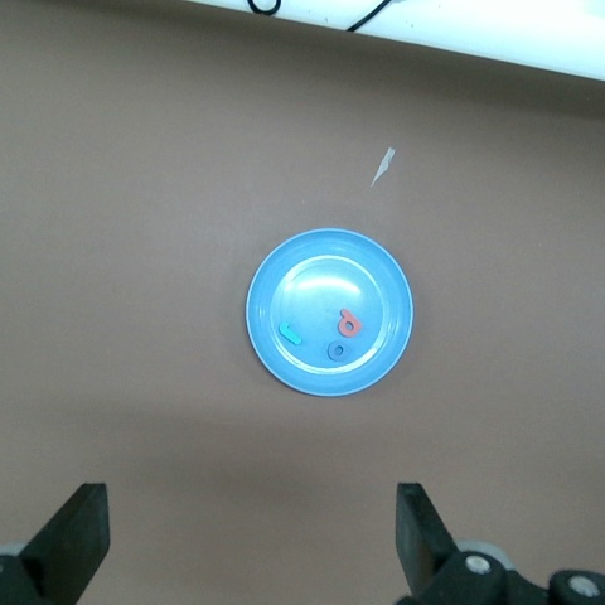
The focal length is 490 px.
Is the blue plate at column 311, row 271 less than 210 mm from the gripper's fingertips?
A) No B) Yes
A
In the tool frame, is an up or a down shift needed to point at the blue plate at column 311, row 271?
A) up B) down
A
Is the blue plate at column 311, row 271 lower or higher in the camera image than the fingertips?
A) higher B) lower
A
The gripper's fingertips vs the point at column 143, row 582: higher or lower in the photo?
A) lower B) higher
B
